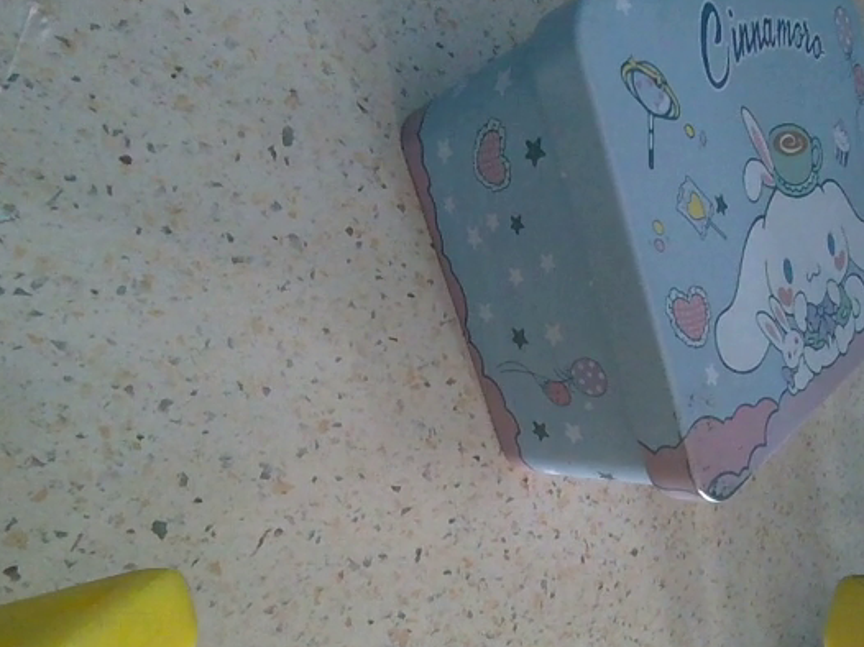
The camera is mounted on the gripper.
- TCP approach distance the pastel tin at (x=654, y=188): 89 millimeters
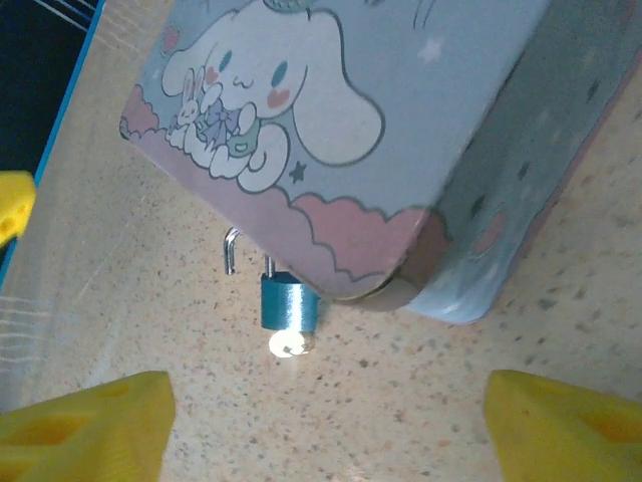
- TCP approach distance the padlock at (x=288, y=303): 67 millimeters
